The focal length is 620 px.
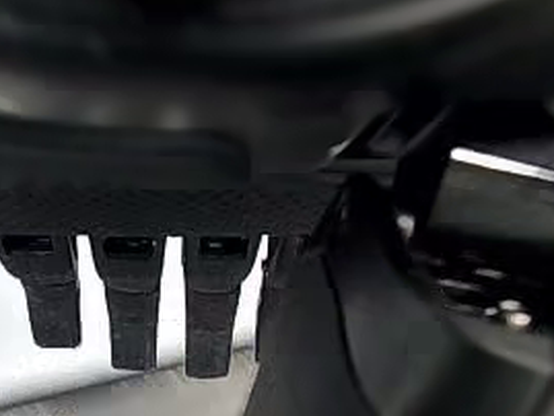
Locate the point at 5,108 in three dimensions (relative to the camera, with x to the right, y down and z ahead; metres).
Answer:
(-0.025, -0.009, 0.057)

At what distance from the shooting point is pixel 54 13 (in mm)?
53

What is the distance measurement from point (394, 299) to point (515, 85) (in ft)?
0.068

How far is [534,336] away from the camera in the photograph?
2.23 inches

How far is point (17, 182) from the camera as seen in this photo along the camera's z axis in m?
0.066

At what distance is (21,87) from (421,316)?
0.040 meters

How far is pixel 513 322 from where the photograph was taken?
0.195 feet

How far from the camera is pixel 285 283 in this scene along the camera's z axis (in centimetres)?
7.7

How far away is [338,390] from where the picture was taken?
0.202ft

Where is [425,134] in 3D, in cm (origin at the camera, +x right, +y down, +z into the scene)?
(1.3, -0.6, 6.3)

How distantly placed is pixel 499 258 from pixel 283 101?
0.025 meters

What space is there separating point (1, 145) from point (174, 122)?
17 millimetres

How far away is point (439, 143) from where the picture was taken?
0.200ft

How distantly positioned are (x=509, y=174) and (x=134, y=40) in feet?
0.112

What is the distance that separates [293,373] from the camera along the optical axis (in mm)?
66

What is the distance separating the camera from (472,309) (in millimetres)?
57

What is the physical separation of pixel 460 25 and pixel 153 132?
27mm

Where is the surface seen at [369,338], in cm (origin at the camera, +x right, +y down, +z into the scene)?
(0.9, 1.2, 6.0)
